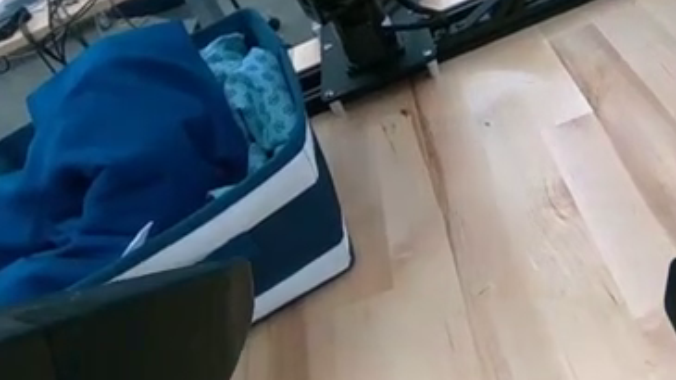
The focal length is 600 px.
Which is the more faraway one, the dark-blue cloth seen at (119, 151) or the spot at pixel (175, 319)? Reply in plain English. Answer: Comparing the dark-blue cloth seen at (119, 151) with the spot at pixel (175, 319), the object at greater depth is the dark-blue cloth seen at (119, 151).
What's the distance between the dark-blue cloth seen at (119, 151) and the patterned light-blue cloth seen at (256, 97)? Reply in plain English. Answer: The dark-blue cloth seen at (119, 151) and the patterned light-blue cloth seen at (256, 97) sit about 124 millimetres from each other.
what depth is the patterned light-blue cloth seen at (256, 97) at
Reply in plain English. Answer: The z-distance from the camera to the patterned light-blue cloth seen at (256, 97) is 476 millimetres.
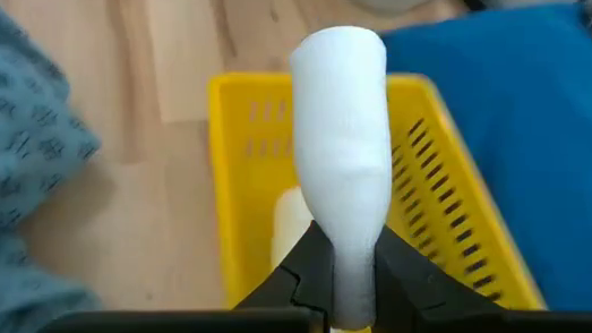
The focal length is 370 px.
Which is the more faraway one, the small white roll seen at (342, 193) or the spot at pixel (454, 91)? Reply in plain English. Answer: Comparing the small white roll seen at (342, 193) with the spot at pixel (454, 91), the object at greater depth is the spot at pixel (454, 91).
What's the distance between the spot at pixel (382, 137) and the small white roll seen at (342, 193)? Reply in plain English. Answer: The spot at pixel (382, 137) and the small white roll seen at (342, 193) sit about 19 millimetres from each other.
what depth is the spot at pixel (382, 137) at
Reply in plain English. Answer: The z-distance from the camera to the spot at pixel (382, 137) is 96 millimetres.
